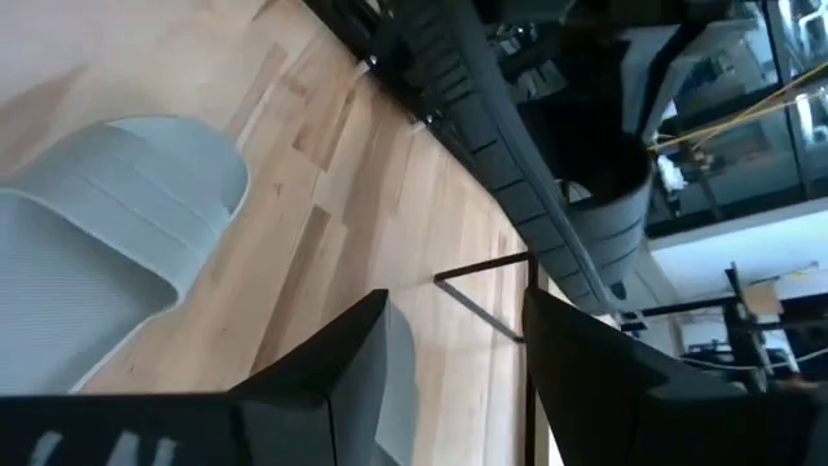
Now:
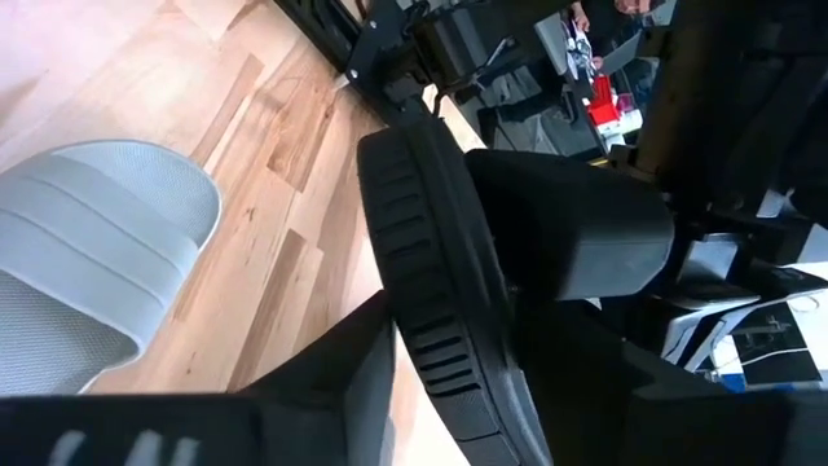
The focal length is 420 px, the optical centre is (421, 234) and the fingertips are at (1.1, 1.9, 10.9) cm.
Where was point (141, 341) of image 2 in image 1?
[180, 289]
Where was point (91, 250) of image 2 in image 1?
[137, 206]
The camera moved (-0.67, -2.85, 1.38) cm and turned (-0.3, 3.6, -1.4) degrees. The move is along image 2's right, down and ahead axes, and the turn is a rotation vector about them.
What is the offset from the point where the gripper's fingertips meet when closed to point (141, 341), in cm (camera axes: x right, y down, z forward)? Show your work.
Match in image 1: (180, 289)
Lens distortion: small
With the camera's turn undone = (180, 289) rotated by (0.3, -3.6, 1.4) degrees = (142, 282)
Disparity in y = 282 - 341 = -59 px
Pixels from centre = 282 - 234 = 48 px
Depth = (focal length * move down - pixels from centre * move ahead) / disparity = (420 * (-2.85) - 48 * 1.38) / (-59) = (-1197 - 66.24) / (-59) = -1263.24 / (-59) = 21.4 cm
Right of the camera: about -14.4 cm
Down from the camera: about 5.5 cm
Offset = (right, down, depth) - fingertips = (-14.4, 5.5, 21.4) - (1.1, 1.9, 10.9) = (-15.5, 3.6, 10.5) cm
Between the fingers? no
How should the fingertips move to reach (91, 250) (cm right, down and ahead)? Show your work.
Match in image 1: (137, 206)
Lens distortion: small
With the camera's turn undone = (137, 206) rotated by (0.3, -3.6, 1.4) degrees = (98, 195)
Disparity in y = 195 - 250 = -55 px
Pixels from centre = 195 - 234 = -39 px
Depth = (focal length * move down - pixels from centre * move ahead) / disparity = (420 * (-2.85) - (-39) * 1.38) / (-55) = (-1197 - (-53.82)) / (-55) = -1143.18 / (-55) = 20.8 cm
Right of the camera: about -16.6 cm
Down from the camera: about 0.8 cm
Offset = (right, down, depth) - fingertips = (-16.6, 0.8, 20.8) - (1.1, 1.9, 10.9) = (-17.7, -1.1, 9.9) cm
Between the fingers? no
